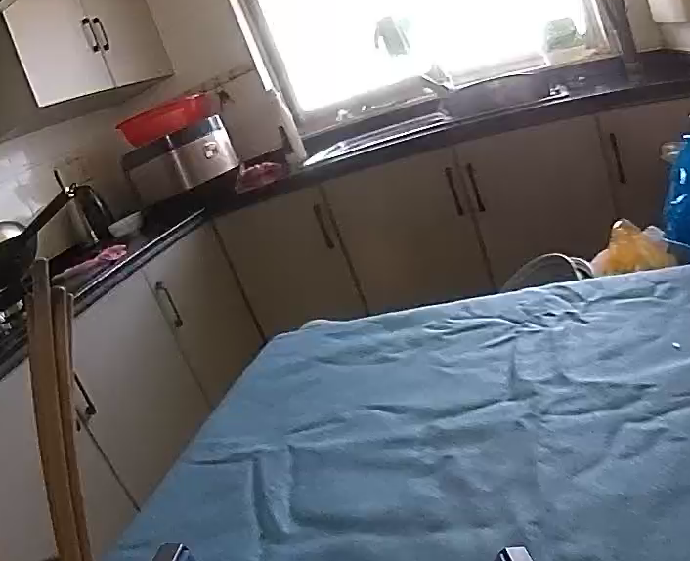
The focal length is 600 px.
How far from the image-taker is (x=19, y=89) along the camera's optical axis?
1473 mm

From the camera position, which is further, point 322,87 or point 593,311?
point 322,87

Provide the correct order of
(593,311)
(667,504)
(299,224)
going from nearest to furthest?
(667,504)
(593,311)
(299,224)

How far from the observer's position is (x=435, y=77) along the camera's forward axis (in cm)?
176.3

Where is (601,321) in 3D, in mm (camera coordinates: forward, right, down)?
(476, 216, 28)

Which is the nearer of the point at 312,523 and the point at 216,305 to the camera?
the point at 312,523

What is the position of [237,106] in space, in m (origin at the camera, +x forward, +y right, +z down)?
(2.129, -0.388, -0.652)

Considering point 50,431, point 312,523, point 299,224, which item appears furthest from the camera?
point 299,224

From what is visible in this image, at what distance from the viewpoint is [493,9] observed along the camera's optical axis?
6.039 feet

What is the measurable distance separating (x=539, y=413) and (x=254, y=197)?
4.485 feet

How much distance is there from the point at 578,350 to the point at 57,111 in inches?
69.38

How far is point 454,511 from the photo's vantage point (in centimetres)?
32.7

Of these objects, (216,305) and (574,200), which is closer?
(574,200)

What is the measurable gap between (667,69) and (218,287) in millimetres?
1371

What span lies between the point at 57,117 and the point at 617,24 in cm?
177.7

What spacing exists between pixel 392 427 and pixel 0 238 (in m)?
1.135

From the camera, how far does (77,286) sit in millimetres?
1286

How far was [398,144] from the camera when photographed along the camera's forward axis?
1.484 m

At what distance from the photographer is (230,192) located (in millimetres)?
1757

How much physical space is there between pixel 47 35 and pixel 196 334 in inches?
40.68

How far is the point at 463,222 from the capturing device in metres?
1.516

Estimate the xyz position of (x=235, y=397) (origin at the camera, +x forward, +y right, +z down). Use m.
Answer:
(0.569, -0.107, 0.112)

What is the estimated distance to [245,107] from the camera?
2124 millimetres
